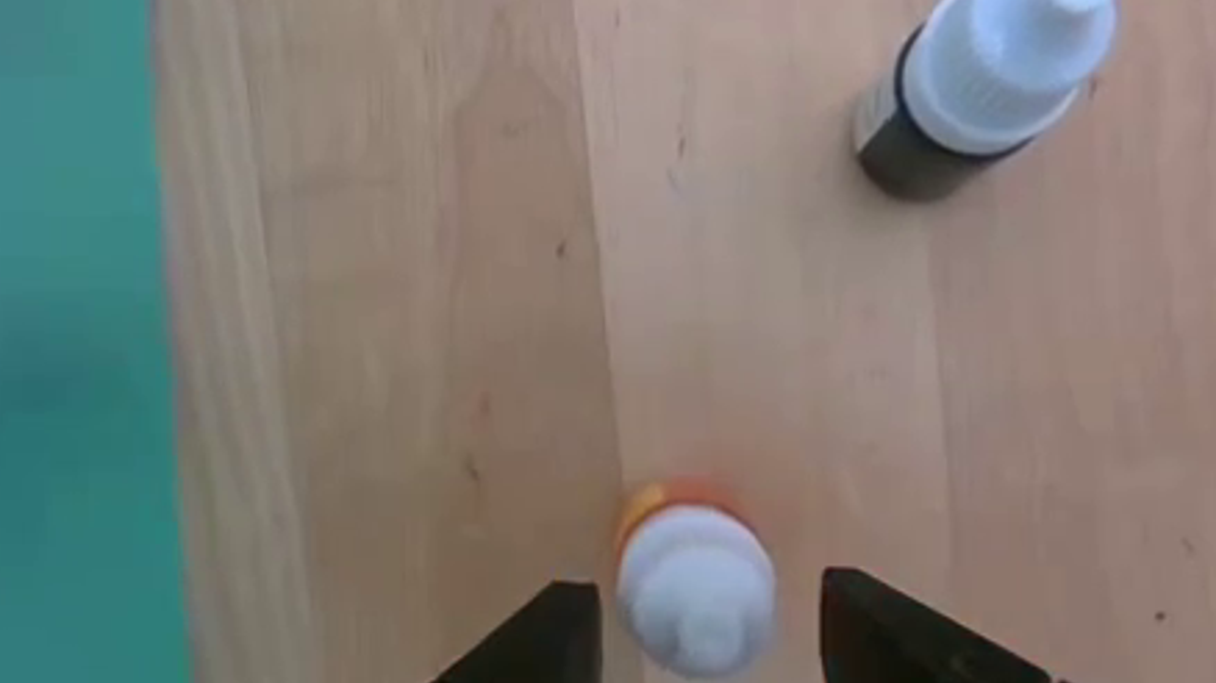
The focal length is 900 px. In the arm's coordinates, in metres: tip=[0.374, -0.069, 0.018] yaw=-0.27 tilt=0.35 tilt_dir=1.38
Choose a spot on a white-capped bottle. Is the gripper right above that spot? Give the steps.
White-capped bottle: pixel (1000, 56)
Where the gripper would land: (712, 603)
Gap right in the picture ≈ 0.027 m
Gap up in the picture ≈ 0.057 m
Picture right, in the arm's axes = (cos(yaw), sin(yaw)) = (cos(-0.27), sin(-0.27)) = (0.964, -0.267)
Picture up, in the arm's axes = (-sin(yaw), cos(yaw)) = (0.267, 0.964)
Move = gap right × picture right + gap up × picture up = 0.027 × (0.964, -0.267) + 0.057 × (0.267, 0.964) = (0.041, 0.048) m
Target = tip + move = (0.374, -0.069) + (0.041, 0.048) = (0.415, -0.021) m
Distance to move = √(0.041² + 0.048²) = 0.063 m
Lined up (within 0.02 m)? 0.063 ≥ 0.02, so no
